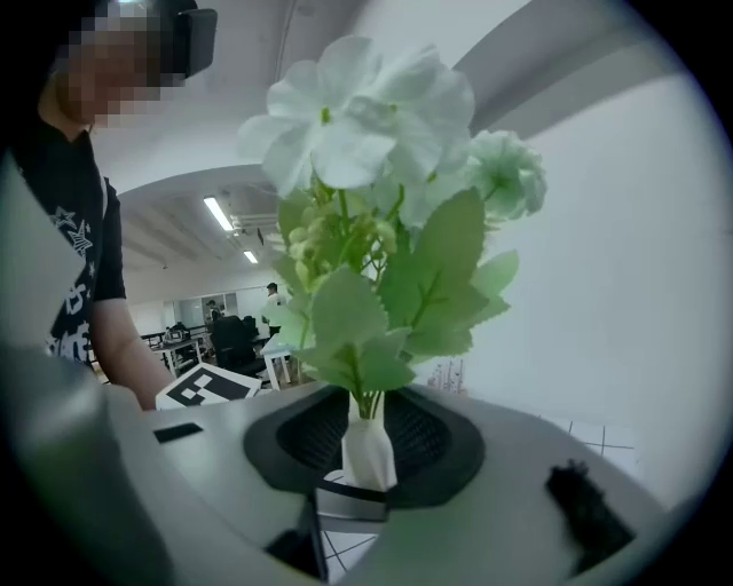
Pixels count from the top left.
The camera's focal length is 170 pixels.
Question: The point at (246, 220): how much farther than the point at (274, 443)?
Answer: about 255.4 centimeters

Question: What's the z-distance of the point at (493, 369) from the camera?
Answer: about 33.8 centimeters

Question: More than 90 centimeters between the camera and the point at (247, 347)? (Y/N)
Answer: Y

